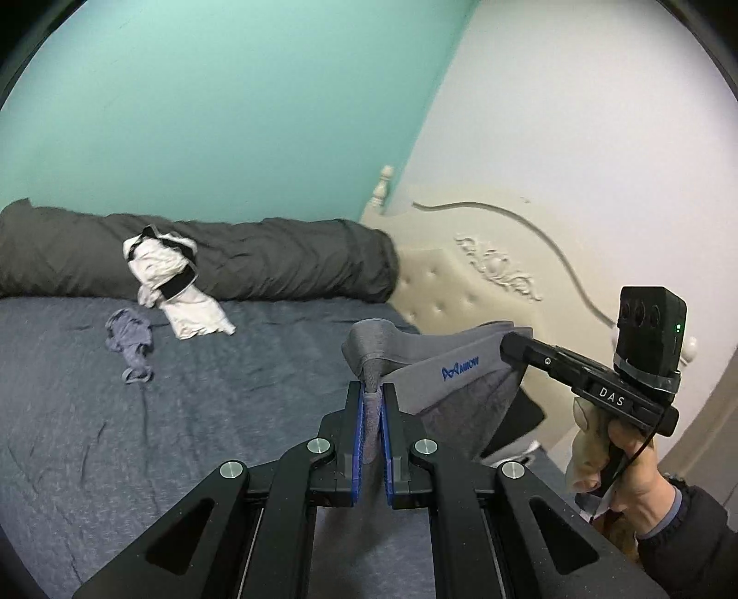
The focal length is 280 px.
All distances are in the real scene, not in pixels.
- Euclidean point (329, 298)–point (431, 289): 15.6 in
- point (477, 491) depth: 2.5 in
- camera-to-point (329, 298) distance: 43.8 in
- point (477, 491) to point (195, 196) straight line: 45.6 in
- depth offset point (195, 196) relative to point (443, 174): -10.6 in
